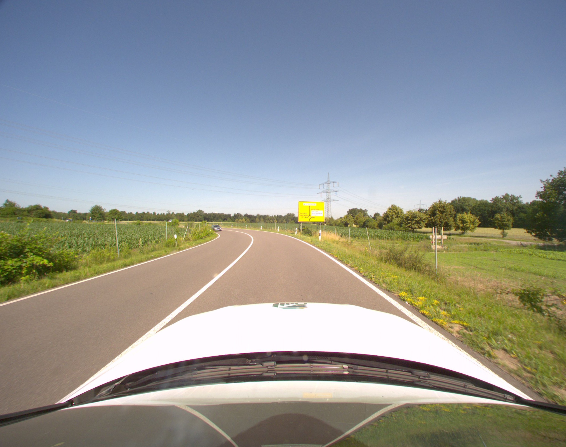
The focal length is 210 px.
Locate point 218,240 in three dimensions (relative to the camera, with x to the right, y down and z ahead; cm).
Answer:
(-718, 191, 2207)

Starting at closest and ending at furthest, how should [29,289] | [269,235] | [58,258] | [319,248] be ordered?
1. [29,289]
2. [58,258]
3. [319,248]
4. [269,235]

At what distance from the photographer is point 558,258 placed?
15558 mm

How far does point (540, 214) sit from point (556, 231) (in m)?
2.51

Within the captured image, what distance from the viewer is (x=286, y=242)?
1743 centimetres

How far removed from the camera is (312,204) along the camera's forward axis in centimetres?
2705

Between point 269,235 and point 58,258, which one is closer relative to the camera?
point 58,258

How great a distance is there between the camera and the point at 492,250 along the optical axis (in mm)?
19929

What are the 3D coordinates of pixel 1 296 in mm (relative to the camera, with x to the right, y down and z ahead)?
(-6312, 1619, 4690)

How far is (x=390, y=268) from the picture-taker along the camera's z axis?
6946 millimetres

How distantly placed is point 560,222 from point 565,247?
2559mm

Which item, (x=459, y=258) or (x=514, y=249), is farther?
(x=514, y=249)

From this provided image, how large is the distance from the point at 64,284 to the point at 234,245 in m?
10.2

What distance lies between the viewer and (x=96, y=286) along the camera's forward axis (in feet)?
18.3

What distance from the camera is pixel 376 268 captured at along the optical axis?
23.2 ft

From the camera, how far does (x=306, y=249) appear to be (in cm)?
1232

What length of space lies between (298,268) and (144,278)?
4.76m

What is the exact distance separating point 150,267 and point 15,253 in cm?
336

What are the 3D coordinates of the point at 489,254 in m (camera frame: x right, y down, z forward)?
(17.33, 2.71, 18.09)

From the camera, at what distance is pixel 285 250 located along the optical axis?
1229 cm

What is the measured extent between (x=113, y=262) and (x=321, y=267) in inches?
367

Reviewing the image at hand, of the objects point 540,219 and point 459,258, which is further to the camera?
point 540,219

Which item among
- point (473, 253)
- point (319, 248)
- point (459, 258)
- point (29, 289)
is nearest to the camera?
point (29, 289)
